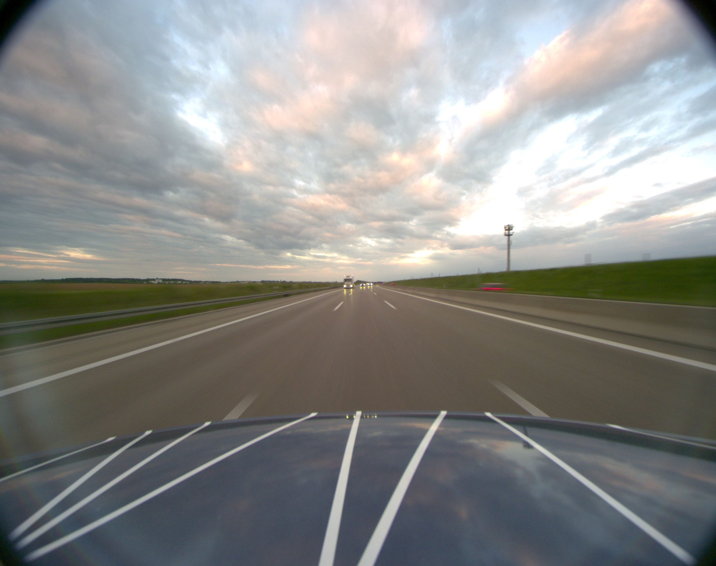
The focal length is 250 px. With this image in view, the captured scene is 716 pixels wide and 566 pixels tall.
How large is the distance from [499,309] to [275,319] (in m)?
10.8

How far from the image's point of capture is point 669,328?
560cm

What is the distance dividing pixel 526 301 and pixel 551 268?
42.9m

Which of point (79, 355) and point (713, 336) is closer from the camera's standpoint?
point (713, 336)

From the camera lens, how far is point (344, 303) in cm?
2077

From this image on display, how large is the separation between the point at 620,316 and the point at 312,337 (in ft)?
27.8

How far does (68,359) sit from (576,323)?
1400cm

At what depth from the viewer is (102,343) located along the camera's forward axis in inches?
306

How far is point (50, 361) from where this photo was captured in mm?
5938

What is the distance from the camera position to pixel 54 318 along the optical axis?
8851mm

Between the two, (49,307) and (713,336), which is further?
(49,307)

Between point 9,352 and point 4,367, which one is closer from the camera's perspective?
point 4,367

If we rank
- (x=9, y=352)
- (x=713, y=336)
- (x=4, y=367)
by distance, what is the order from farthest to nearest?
(x=9, y=352), (x=4, y=367), (x=713, y=336)

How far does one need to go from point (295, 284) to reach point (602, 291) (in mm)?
42658

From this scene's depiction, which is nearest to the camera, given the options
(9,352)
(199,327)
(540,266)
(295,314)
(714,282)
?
(9,352)

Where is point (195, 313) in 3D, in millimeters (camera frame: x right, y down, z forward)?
(-9133, 1535, 14012)

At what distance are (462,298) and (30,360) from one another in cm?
1859

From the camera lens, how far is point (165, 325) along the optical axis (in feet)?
36.7

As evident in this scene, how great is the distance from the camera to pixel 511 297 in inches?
454

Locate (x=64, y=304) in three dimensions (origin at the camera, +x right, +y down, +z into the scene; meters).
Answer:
(-12.30, 0.78, 10.50)

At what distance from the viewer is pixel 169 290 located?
1636cm

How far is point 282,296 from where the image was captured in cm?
2945

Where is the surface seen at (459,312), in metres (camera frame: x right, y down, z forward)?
(4.94, 1.32, 12.44)
